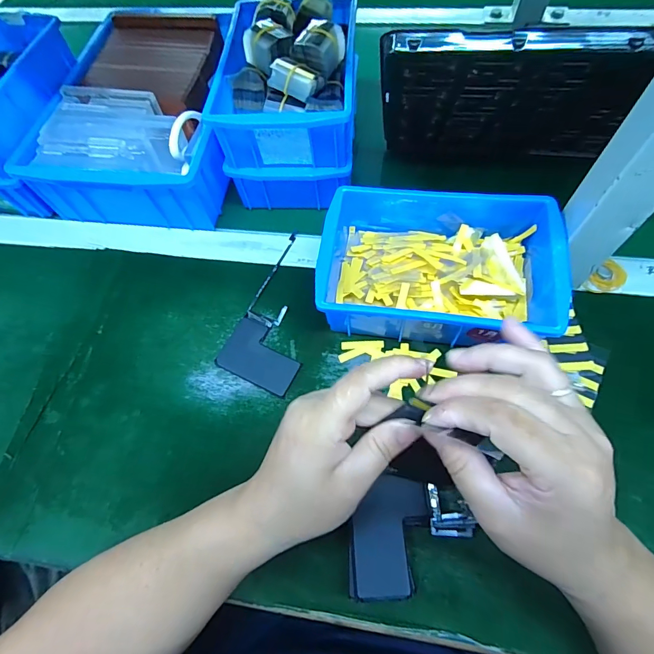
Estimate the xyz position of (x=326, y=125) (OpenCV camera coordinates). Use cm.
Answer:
(0.0, -17.9, 34.8)

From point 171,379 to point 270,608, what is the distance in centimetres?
20.6

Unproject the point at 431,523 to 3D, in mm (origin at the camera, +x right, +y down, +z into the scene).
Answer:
(79, 147, 294)

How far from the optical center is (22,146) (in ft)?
1.34

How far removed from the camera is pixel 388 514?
280 millimetres

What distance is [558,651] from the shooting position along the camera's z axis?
0.27m

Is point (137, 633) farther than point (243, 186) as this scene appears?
No

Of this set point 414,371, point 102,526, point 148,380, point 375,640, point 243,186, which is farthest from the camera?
point 243,186

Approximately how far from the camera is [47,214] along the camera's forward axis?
0.47 metres

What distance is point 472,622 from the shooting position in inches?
10.88

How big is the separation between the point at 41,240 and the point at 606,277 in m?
0.61

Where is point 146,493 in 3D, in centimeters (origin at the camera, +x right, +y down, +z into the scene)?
(-15.2, 14.0, 33.0)

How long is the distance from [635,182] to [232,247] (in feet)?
1.17

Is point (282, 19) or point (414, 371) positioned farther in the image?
point (282, 19)

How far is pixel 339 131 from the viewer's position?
35.5 centimetres

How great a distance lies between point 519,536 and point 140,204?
1.461 feet

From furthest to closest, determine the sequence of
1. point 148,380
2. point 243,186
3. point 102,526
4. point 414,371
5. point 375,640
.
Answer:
point 243,186
point 148,380
point 102,526
point 375,640
point 414,371

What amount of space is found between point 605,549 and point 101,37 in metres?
0.70

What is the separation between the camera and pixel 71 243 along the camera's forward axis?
454 mm

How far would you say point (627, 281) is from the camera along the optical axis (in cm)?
38.1

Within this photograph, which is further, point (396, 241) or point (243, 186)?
point (243, 186)

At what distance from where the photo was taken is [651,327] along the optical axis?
34.1 centimetres

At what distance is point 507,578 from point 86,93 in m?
0.62
